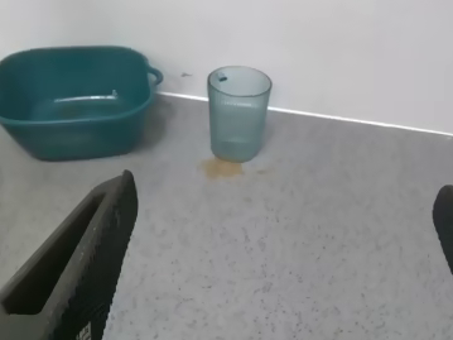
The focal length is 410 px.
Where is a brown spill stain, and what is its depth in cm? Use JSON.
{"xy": [217, 168], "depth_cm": 57.0}
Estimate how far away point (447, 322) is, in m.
0.418
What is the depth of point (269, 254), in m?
0.465
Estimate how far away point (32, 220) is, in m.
0.473
